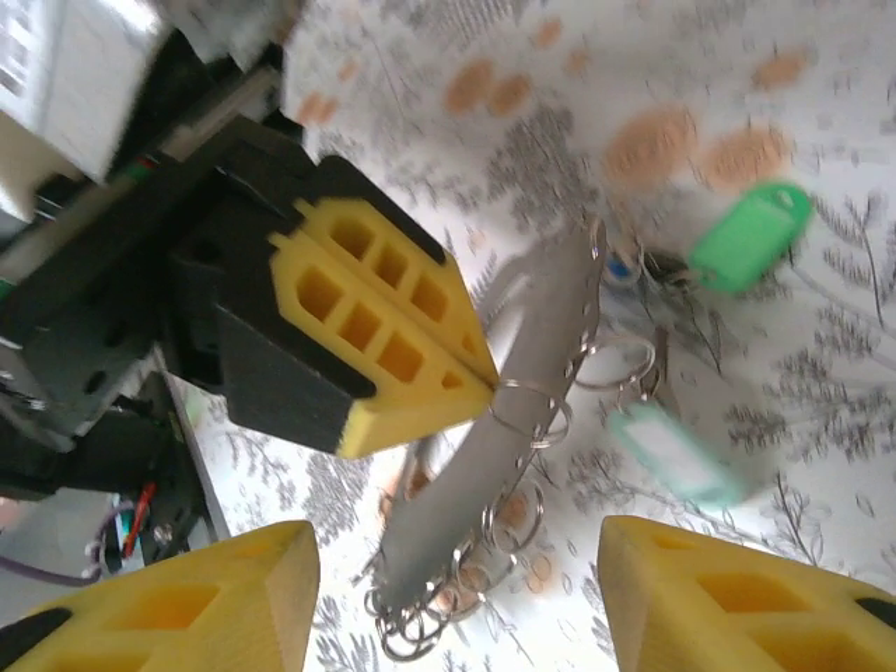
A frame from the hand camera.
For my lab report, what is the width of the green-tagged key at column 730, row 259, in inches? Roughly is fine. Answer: The green-tagged key at column 730, row 259: about 1 in.
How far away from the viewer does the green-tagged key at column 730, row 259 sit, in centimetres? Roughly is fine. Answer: Estimated at 18 cm.
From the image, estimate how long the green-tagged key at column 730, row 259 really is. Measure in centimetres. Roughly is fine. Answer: It measures roughly 4 cm.
